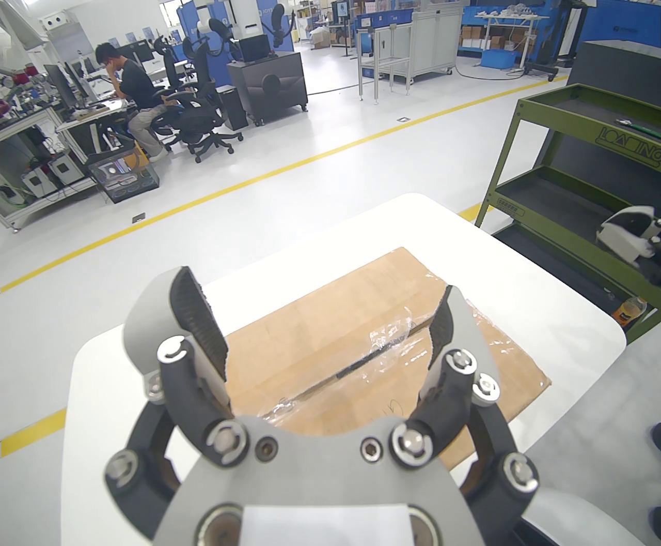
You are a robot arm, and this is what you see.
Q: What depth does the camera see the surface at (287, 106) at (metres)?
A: I'd estimate 3.192 m.
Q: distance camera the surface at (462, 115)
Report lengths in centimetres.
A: Somewhere near 268.9 cm.
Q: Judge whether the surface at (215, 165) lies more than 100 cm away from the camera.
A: Yep.
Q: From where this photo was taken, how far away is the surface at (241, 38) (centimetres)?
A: Maybe 276.1 cm.
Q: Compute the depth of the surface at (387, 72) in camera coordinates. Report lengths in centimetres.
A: Looks like 370.3 cm.
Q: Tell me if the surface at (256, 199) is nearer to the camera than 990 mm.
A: Nope.
